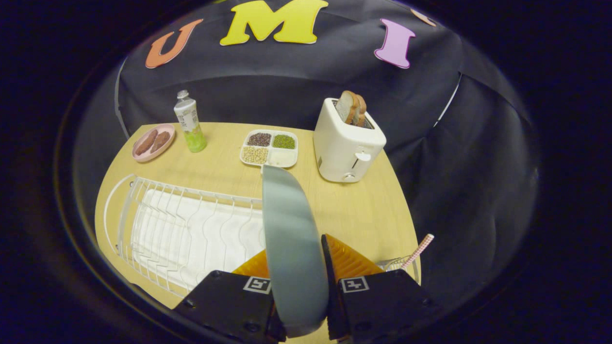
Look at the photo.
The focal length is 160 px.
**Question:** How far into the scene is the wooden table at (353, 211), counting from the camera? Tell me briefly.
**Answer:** The wooden table at (353, 211) sits 371 mm from the camera.

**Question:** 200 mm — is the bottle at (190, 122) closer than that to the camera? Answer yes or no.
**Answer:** no

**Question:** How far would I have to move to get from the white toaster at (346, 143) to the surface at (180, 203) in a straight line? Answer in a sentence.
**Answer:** In the real scene, the white toaster at (346, 143) and the surface at (180, 203) are separated by 433 mm, point to point.

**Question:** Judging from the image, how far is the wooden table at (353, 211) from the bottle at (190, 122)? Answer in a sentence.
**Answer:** The actual distance between the wooden table at (353, 211) and the bottle at (190, 122) is close to 523 mm.

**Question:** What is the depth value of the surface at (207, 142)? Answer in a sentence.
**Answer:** The camera sees the surface at (207, 142) at a depth of 467 mm.

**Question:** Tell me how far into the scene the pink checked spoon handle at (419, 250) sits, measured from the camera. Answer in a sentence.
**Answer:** The distance from the camera to the pink checked spoon handle at (419, 250) comes out to 158 mm.

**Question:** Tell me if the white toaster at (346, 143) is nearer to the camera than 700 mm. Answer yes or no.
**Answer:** yes

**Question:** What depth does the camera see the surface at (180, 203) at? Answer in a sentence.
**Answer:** The surface at (180, 203) appears at a camera distance of 290 mm.

